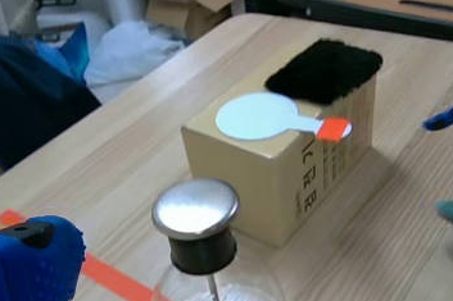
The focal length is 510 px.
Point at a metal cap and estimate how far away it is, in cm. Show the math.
Pixel: (193, 210)
Edges: (152, 210), (236, 210)
Apparent size = 236 − 152 = 84 px
True size ≈ 4.7 cm
Depth = focal length × true size ÷ apparent size = 510 × 4.7 ÷ 84 = 28.5 cm
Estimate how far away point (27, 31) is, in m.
2.138
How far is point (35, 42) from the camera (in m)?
1.969
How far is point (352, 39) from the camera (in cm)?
71.6
